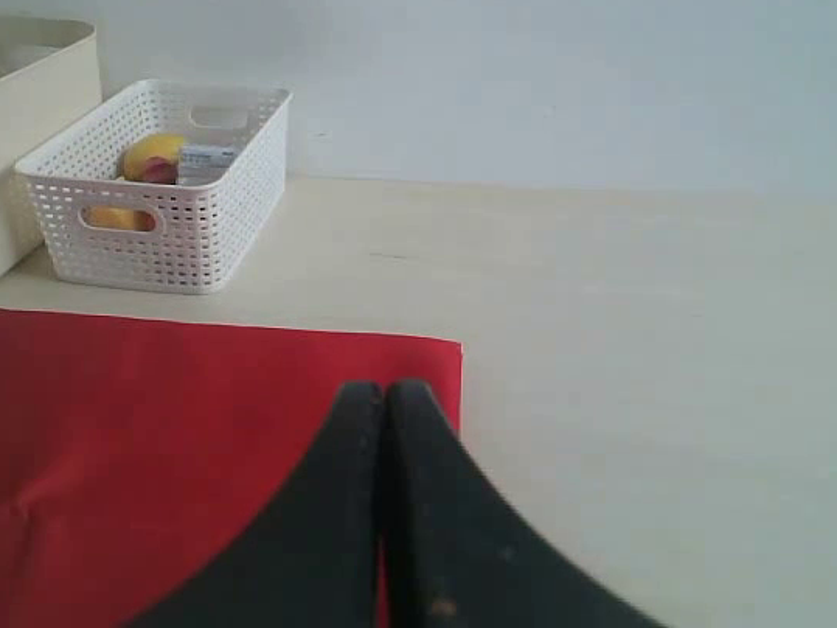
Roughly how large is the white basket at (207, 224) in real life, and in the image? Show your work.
True size ≈ 20.8 cm
Edges: (23, 174), (280, 195)
Size in the image = √((280 − 23)² + (195 − 174)²) = 258 px
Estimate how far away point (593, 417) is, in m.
0.442
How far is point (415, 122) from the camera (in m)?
0.688
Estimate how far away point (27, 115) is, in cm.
54.9
